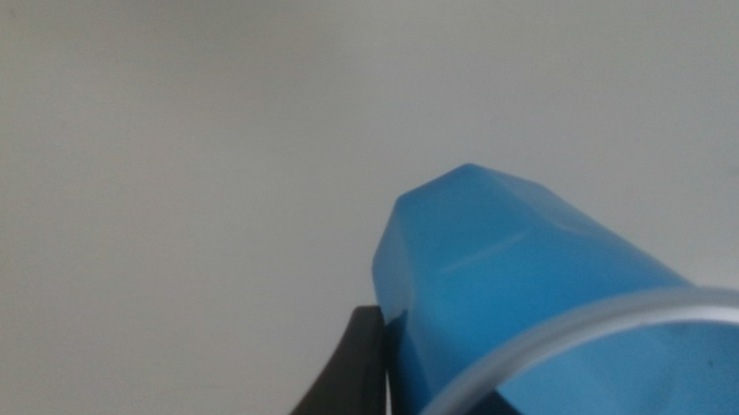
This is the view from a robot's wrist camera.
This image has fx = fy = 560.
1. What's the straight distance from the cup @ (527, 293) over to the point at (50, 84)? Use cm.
around 16.1 centimetres
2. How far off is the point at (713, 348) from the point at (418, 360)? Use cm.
around 14.6 centimetres
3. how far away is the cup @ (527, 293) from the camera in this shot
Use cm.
around 15.9 centimetres
